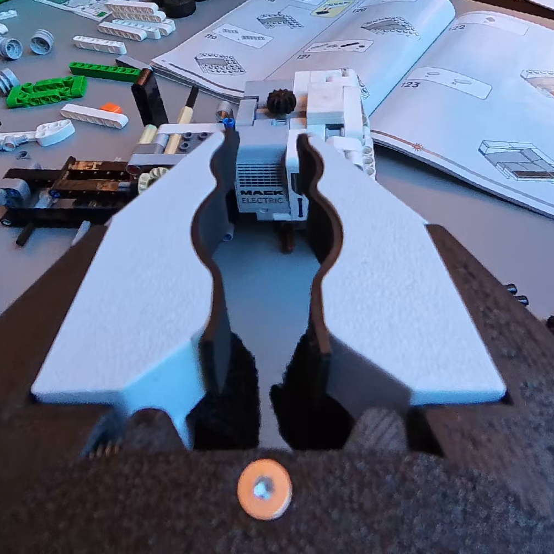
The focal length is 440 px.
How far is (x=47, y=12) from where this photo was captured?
41.4 centimetres

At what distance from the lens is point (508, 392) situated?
69 mm

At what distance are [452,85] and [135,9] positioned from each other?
0.940 feet

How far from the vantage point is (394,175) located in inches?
9.96

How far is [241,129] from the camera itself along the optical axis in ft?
0.620

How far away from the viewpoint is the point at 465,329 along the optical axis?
0.248 feet

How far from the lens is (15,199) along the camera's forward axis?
0.246 m

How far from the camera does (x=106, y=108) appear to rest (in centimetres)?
30.0

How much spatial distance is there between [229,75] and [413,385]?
0.306 meters

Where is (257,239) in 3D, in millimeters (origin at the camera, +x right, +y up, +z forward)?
(-10, 22, 236)

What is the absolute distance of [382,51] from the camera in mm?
286

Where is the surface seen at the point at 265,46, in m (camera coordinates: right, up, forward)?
(-0.009, 0.192, 0.336)

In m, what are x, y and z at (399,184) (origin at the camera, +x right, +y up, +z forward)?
(0.070, 0.055, 0.249)

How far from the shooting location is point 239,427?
18.6 cm
